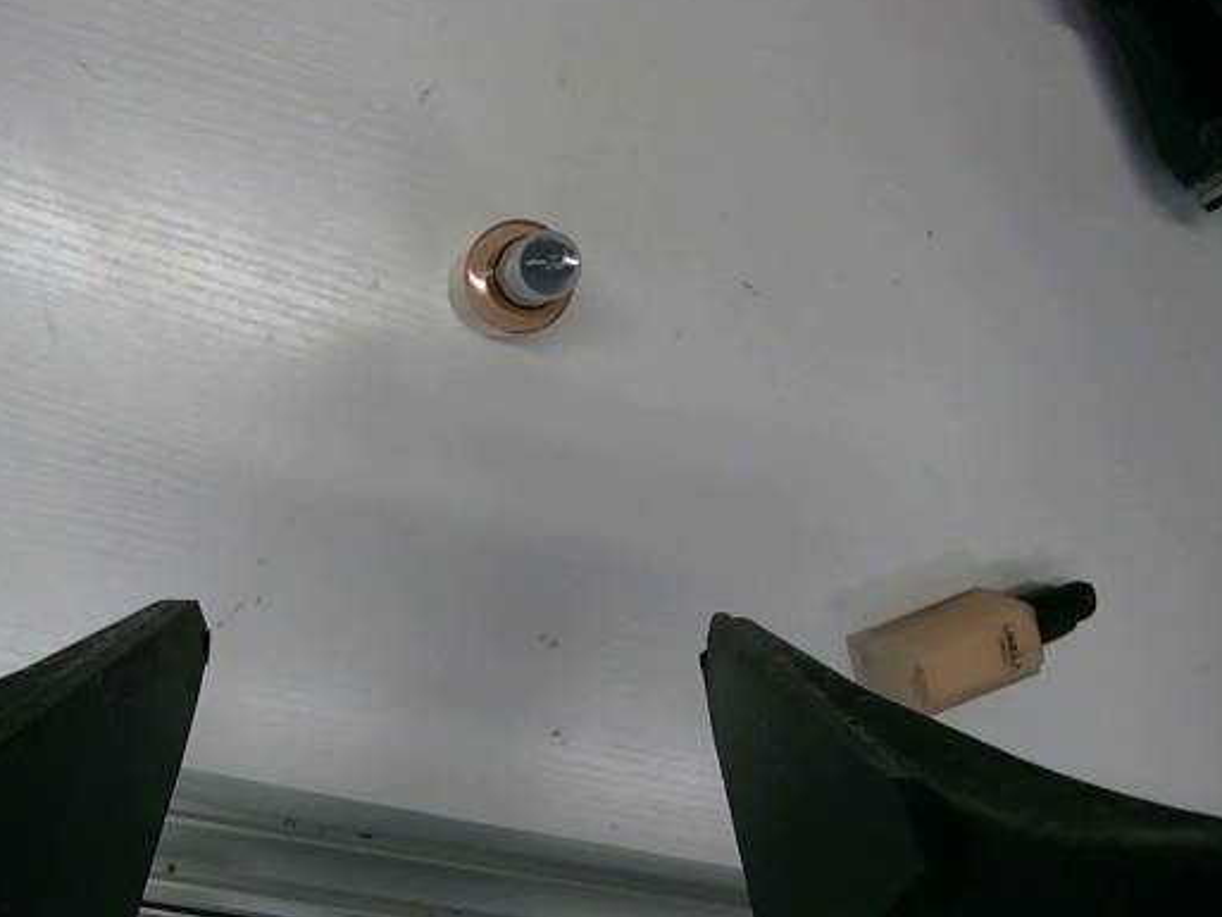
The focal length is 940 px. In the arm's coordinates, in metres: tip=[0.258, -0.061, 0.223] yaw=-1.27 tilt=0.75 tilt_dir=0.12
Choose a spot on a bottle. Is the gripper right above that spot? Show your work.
Bottle: at (970, 646)
Going straight down, the gripper lands at: (381, 488)
Error right in the image ≈ 0.233 m
Error up in the image ≈ -0.064 m
Image right, in the arm's axes = (cos(yaw), sin(yaw)) = (cos(-1.27), sin(-1.27)) = (0.296, -0.955)
Image up, in the arm's axes = (-sin(yaw), cos(yaw)) = (0.955, 0.296)
Move = error right × image right + error up × image up = 0.233 × (0.296, -0.955) + (-0.064) × (0.955, 0.296) = (0.008, -0.241) m
Target = tip + move = (0.258, -0.061) + (0.008, -0.241) = (0.266, -0.302) m
Length of the move = √(0.008² + (-0.241)²) = 0.241 m
Lined up (within 0.02 m)? 0.241 ≥ 0.02, so no
